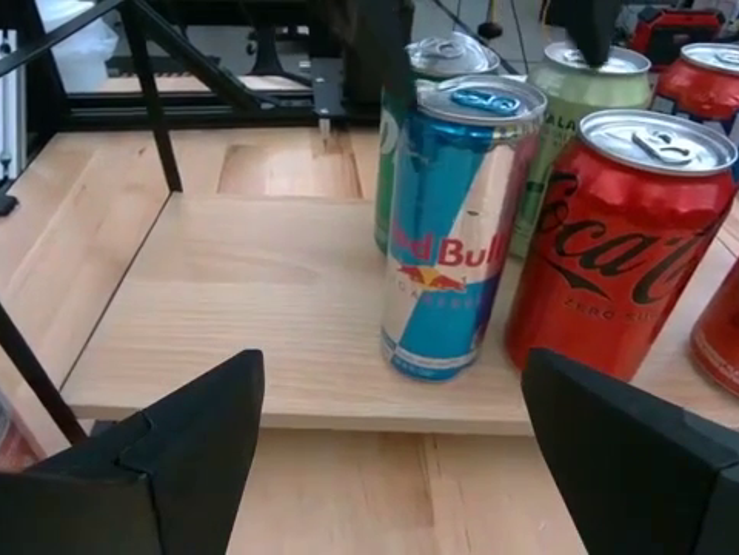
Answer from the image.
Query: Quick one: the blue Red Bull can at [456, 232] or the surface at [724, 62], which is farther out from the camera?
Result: The surface at [724, 62] lies farther out.
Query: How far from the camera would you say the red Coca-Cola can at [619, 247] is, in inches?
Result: Estimated at 7.4in.
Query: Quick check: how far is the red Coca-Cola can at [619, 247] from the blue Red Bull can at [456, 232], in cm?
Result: Looks like 6.0cm.
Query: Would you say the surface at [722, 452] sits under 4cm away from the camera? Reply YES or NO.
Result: NO
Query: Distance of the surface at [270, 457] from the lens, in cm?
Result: Its depth is about 26.1cm.
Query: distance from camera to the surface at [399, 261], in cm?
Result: It's 21.6cm away.
